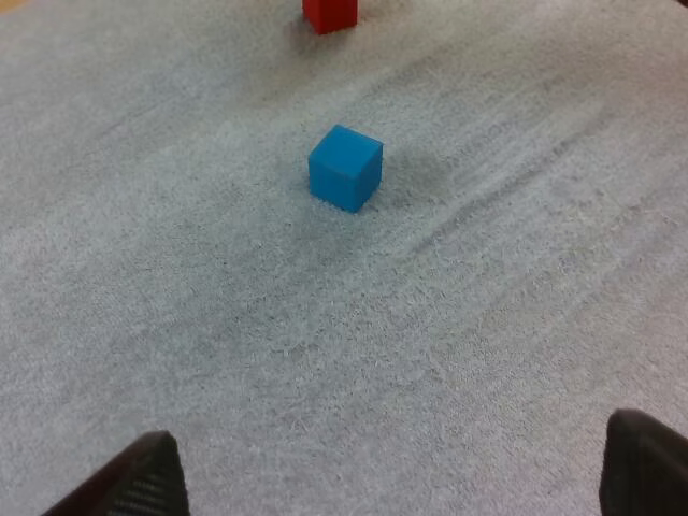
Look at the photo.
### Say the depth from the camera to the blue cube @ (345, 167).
449 millimetres.

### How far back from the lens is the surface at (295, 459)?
Somewhere near 374 millimetres.

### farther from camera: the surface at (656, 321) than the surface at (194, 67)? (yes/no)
no

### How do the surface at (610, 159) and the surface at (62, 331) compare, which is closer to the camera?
That would be the surface at (62, 331).

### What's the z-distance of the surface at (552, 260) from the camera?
I'd estimate 459 millimetres.

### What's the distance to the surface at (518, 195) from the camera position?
Looks like 493 millimetres.

